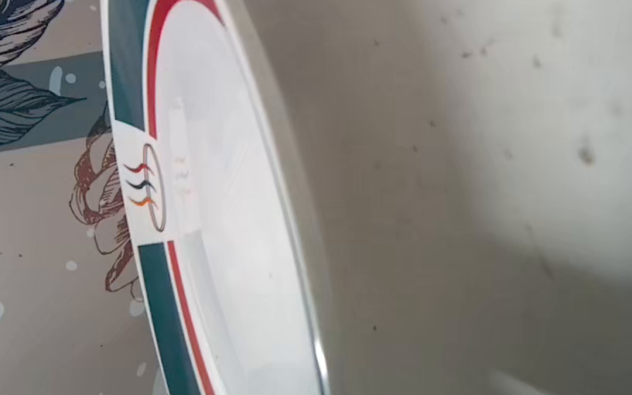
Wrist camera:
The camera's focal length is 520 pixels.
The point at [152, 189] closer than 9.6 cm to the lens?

Nope.

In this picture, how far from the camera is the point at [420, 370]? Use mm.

Its depth is about 120 mm.

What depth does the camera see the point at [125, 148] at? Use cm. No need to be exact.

22 cm or so.

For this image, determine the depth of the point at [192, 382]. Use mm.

Maybe 211 mm.

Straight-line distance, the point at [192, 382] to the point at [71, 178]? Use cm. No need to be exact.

My estimate is 45 cm.

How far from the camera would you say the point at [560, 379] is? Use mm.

Looks like 78 mm.

